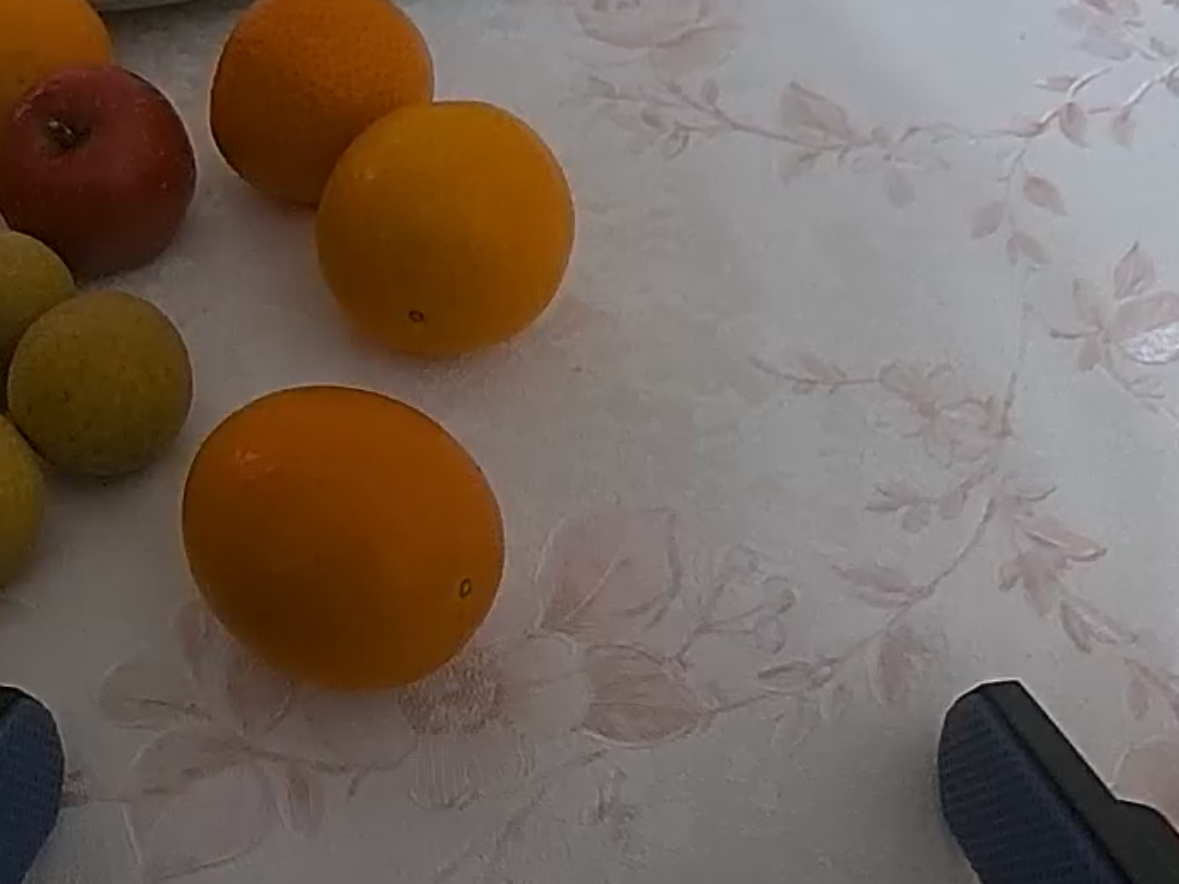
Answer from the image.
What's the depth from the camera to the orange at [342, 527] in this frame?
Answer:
Depth: 10.1 cm.
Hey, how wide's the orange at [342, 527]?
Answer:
3.4 cm, roughly.
